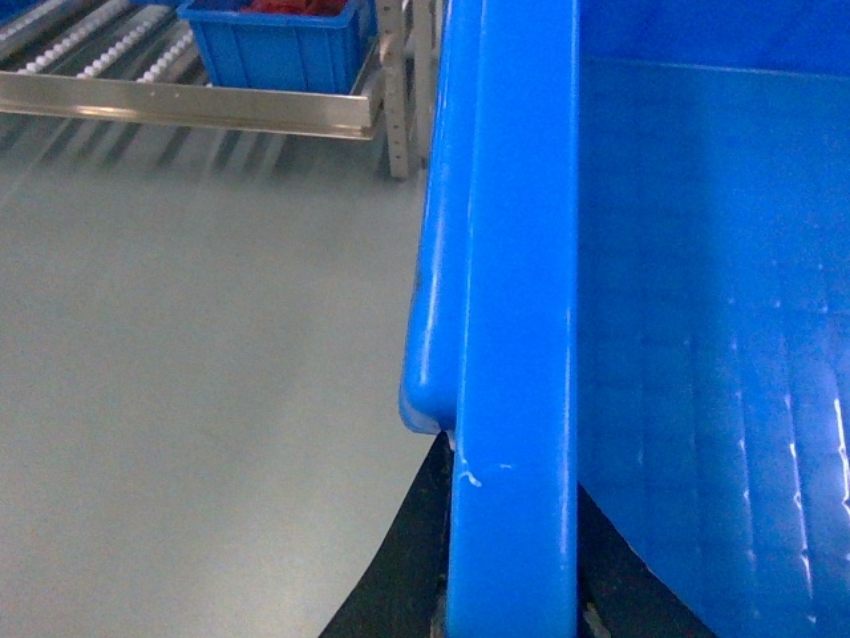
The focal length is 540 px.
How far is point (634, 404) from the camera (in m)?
0.23
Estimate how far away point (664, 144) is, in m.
0.26
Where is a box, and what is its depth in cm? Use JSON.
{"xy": [691, 332], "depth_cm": 23.5}
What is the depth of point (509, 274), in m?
0.07
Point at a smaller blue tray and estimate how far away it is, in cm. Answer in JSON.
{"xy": [278, 47], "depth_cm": 110.8}
